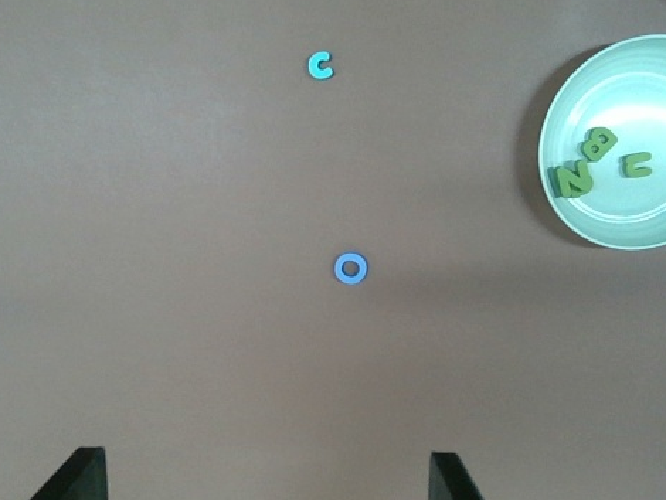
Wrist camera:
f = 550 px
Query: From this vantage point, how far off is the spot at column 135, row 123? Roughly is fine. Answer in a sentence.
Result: The spot at column 135, row 123 lies at roughly 54 centimeters from the camera.
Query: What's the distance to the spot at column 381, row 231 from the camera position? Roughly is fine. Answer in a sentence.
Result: The spot at column 381, row 231 lies at roughly 57 centimeters from the camera.
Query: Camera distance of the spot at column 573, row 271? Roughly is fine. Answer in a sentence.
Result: The camera's distance to the spot at column 573, row 271 comes out to 58 centimeters.
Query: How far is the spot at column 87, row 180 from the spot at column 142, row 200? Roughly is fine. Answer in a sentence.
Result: The segment joining the spot at column 87, row 180 and the spot at column 142, row 200 has a length of 6 centimeters.
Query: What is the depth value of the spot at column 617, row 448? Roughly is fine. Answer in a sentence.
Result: The depth of the spot at column 617, row 448 is 62 centimeters.
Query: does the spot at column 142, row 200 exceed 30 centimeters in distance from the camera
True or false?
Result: True.
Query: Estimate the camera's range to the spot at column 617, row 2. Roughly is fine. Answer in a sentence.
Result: The depth of the spot at column 617, row 2 is 53 centimeters.
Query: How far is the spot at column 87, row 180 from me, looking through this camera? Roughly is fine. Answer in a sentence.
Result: From the lens, the spot at column 87, row 180 is about 55 centimeters away.
